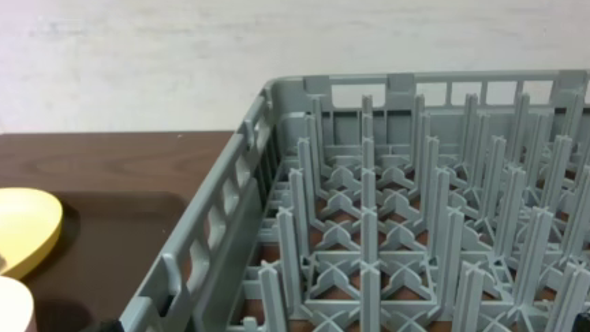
1. Can you tell me which is farther away, the surface at (x=34, y=160) or the surface at (x=144, y=261)?
A. the surface at (x=144, y=261) B. the surface at (x=34, y=160)
B.
2. In this image, which is closer: the surface at (x=43, y=290) or the surface at (x=71, y=28)?
A. the surface at (x=71, y=28) B. the surface at (x=43, y=290)
B.
3. Can you tell me which is farther away, the surface at (x=574, y=232) or the surface at (x=287, y=63)?
A. the surface at (x=574, y=232) B. the surface at (x=287, y=63)
B.
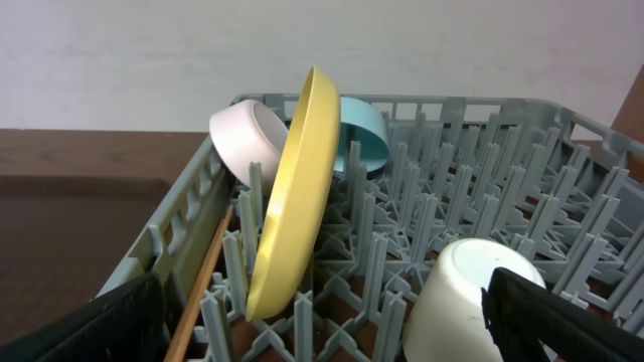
4. Can you tell me which is farther away, the surface at (x=47, y=167) or the surface at (x=496, y=285)?
A. the surface at (x=496, y=285) B. the surface at (x=47, y=167)
B.
5. In this image, which is closer: the surface at (x=186, y=106) or the surface at (x=480, y=232)?
A. the surface at (x=186, y=106) B. the surface at (x=480, y=232)
B.
6. Can you tell me which is farther away, the surface at (x=557, y=113) or the surface at (x=472, y=87)?
A. the surface at (x=557, y=113) B. the surface at (x=472, y=87)
B.
